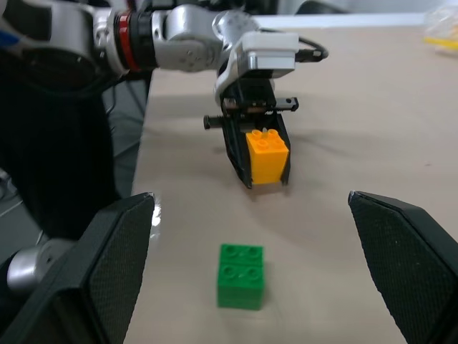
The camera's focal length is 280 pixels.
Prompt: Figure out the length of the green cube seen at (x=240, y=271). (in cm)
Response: 4.2 cm

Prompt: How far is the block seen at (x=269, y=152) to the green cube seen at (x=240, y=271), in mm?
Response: 108 mm

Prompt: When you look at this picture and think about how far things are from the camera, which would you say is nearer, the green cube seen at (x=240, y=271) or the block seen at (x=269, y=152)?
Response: the green cube

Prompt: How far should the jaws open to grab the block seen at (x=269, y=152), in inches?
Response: 1.4 in

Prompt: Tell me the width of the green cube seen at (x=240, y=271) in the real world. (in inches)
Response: 1.1 in

